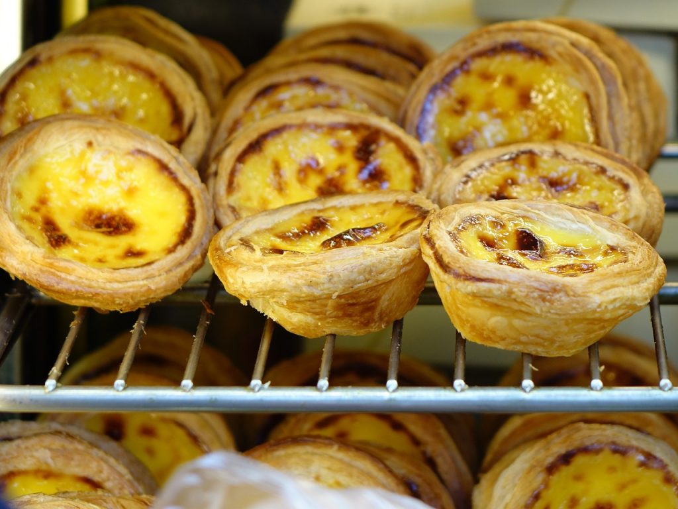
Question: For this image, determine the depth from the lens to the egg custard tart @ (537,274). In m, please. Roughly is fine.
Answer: 0.37 m

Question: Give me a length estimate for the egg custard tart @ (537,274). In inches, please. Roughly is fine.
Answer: 3 in

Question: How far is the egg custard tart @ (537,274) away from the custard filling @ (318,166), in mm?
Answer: 131 mm

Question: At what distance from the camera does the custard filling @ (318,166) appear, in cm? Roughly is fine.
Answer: 47 cm

